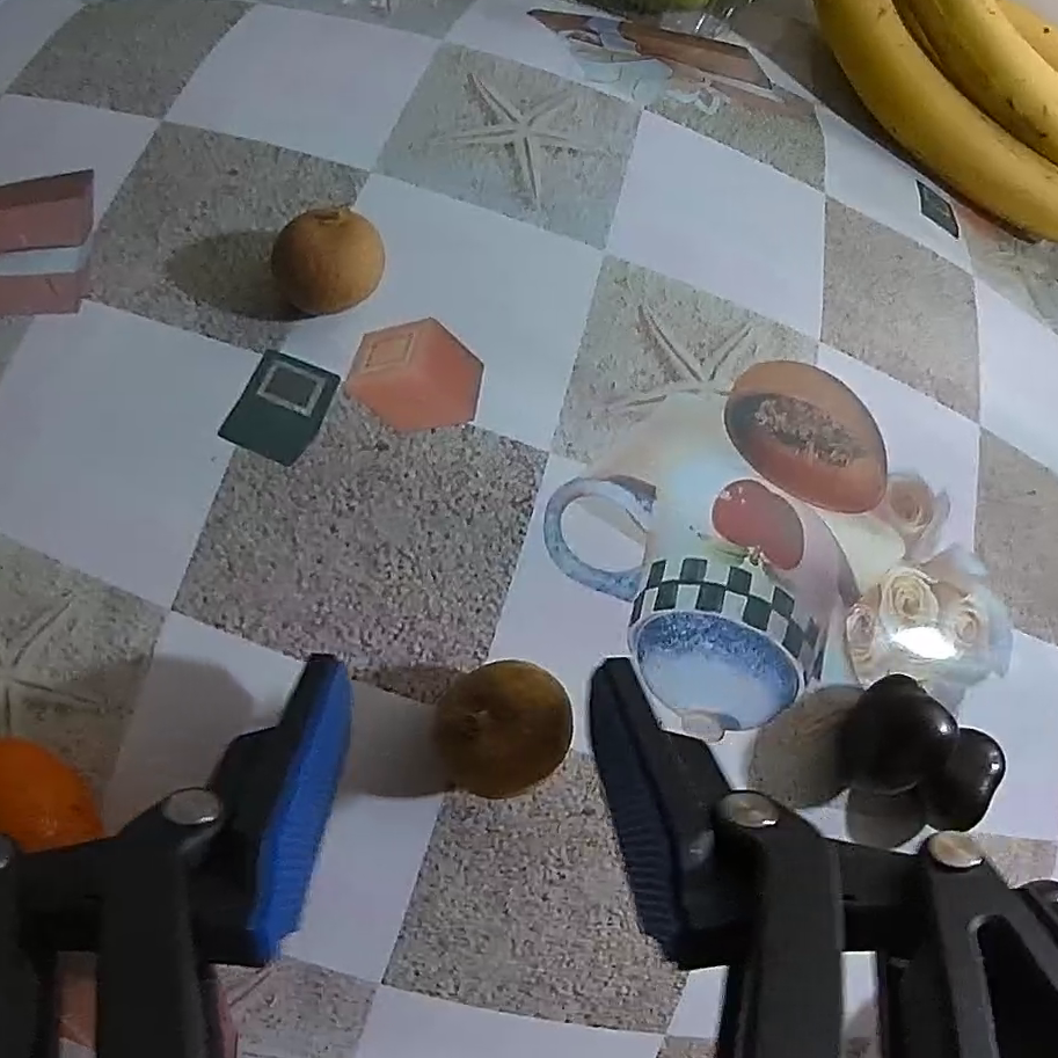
[request] If the small brown round fruit seen at column 330, row 253 is tapped gently on its left side as the camera sees it, so it shifts a bit, are the orange seen at column 8, row 786 and the small brown round fruit seen at column 330, row 253 further apart or closer together afterwards?
[reply] further apart
[request] Answer true or false: the small brown round fruit seen at column 330, row 253 is to the left of the orange seen at column 8, row 786.
[reply] false
[request] Which of the orange seen at column 8, row 786 or the small brown round fruit seen at column 330, row 253 could a straight wire from the camera reach using the shorter length?
[reply] the orange
[request] With focus locked on the orange seen at column 8, row 786, does the small brown round fruit seen at column 330, row 253 sit behind the focus or in front of the focus?
[reply] behind the focus
